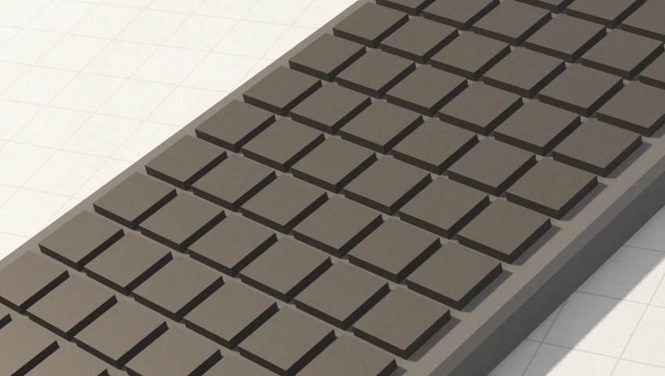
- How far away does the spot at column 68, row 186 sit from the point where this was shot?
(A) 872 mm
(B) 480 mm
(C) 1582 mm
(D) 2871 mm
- B
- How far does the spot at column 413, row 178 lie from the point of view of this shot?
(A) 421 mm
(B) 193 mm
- A
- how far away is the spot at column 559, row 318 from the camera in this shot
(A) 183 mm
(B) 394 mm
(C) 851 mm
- B
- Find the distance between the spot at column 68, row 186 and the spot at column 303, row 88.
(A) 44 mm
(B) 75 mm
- B
